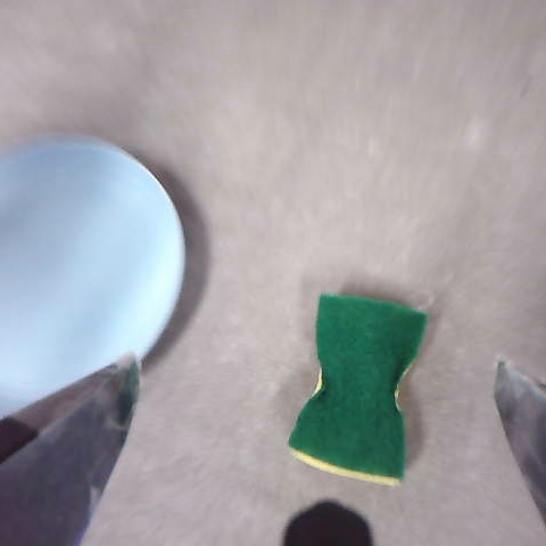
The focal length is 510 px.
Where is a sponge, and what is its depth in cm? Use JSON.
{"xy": [349, 427], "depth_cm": 28.4}
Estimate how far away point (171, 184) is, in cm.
38.9
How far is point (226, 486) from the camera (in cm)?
31.4
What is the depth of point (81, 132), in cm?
41.2
